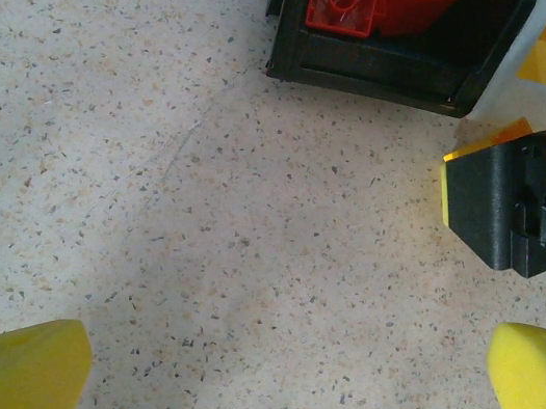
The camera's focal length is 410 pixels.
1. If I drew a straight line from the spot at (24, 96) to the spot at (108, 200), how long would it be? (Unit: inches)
Best guess: 2.7 inches.
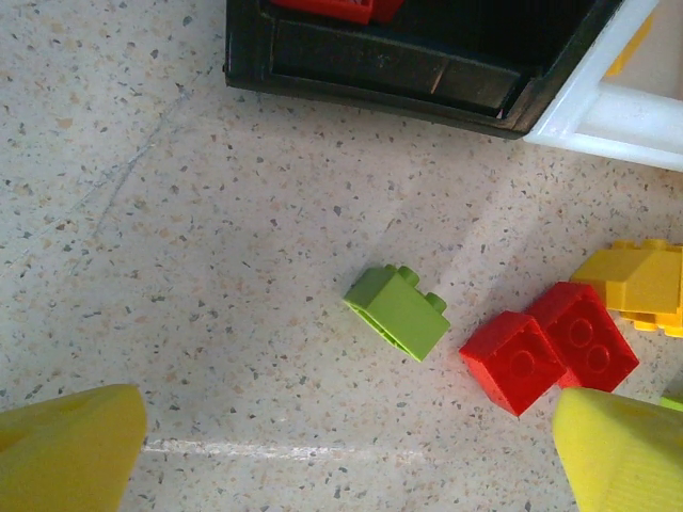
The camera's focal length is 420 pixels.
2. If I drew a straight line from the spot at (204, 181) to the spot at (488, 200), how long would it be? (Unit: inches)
Best guess: 5.1 inches.
